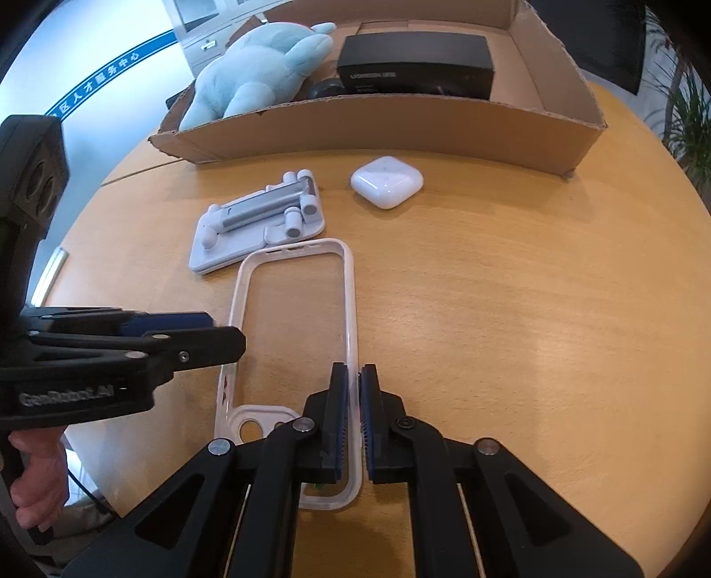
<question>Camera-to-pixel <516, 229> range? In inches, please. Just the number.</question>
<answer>6.2</answer>
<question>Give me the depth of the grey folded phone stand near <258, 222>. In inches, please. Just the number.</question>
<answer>6.9</answer>
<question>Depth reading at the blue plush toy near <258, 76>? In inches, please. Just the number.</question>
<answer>7.1</answer>
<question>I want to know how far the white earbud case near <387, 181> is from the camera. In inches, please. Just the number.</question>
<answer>6.6</answer>
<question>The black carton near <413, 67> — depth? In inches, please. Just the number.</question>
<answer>4.6</answer>
